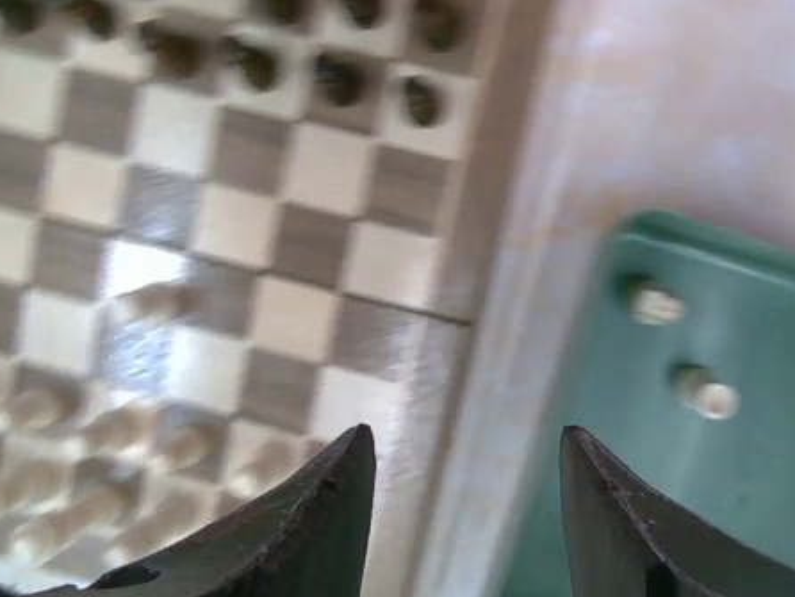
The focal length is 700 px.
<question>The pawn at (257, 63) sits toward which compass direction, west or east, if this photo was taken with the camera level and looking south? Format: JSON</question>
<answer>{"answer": "east"}</answer>
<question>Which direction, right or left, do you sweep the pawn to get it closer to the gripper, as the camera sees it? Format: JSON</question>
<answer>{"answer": "right"}</answer>
